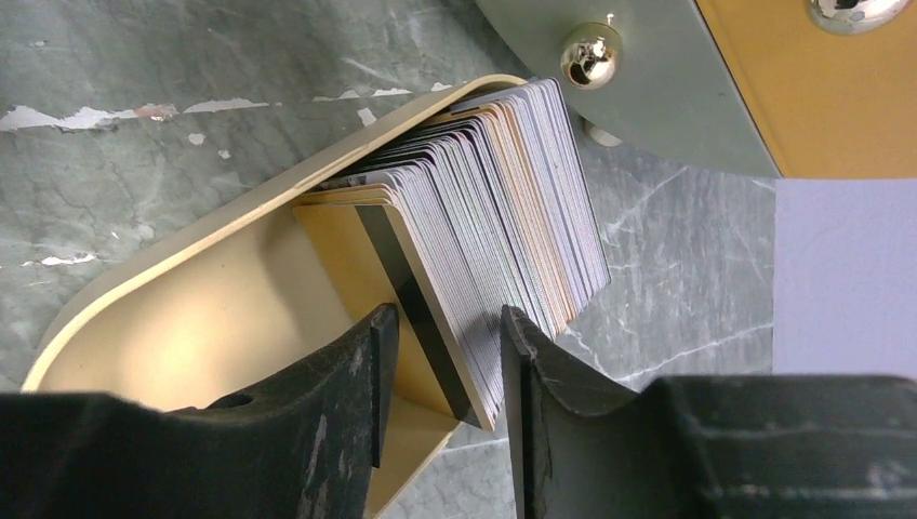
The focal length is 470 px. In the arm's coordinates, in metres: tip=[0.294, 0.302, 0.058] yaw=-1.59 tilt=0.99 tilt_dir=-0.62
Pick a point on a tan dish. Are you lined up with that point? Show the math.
Tan dish: at (217, 307)
Going straight down, the gripper lands at: (449, 316)
Gap right in the image ≈ -0.057 m
Gap up in the image ≈ 0.003 m
Image right, in the arm's axes = (cos(yaw), sin(yaw)) = (cos(-1.59), sin(-1.59)) = (-0.019, -1.000)
Image up, in the arm's axes = (-sin(yaw), cos(yaw)) = (1.000, -0.019)
Move = gap right × image right + gap up × image up = -0.057 × (-0.019, -1.000) + 0.003 × (1.000, -0.019) = (0.004, 0.057) m
Goal = tip + move = (0.294, 0.302) + (0.004, 0.057) = (0.298, 0.359) m
Distance to move = √(0.004² + 0.057²) = 0.057 m
Lined up (within 0.02 m)? 0.057 ≥ 0.02, so no
